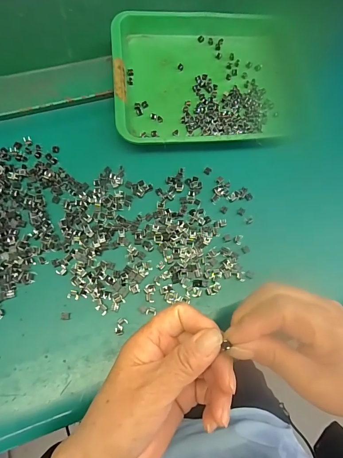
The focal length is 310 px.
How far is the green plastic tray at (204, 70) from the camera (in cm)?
34.4
